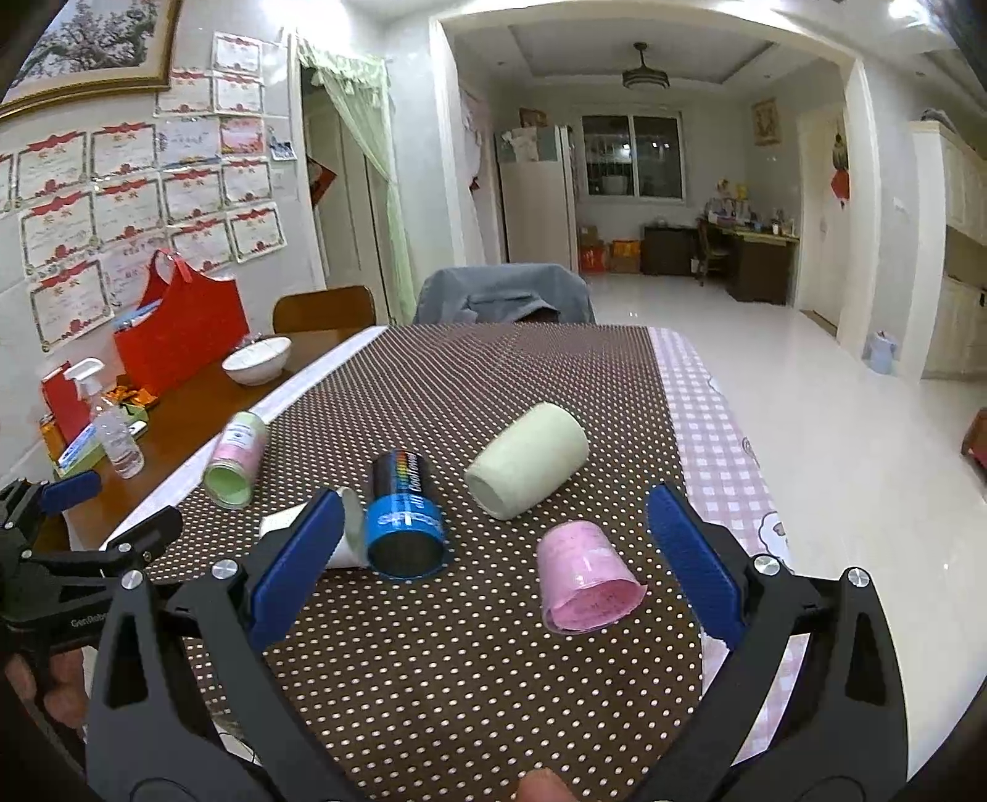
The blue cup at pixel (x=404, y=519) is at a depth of 26.8 centimeters.
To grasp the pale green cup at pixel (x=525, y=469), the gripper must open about 7.2 centimeters.
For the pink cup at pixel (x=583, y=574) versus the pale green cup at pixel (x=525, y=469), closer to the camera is the pink cup.
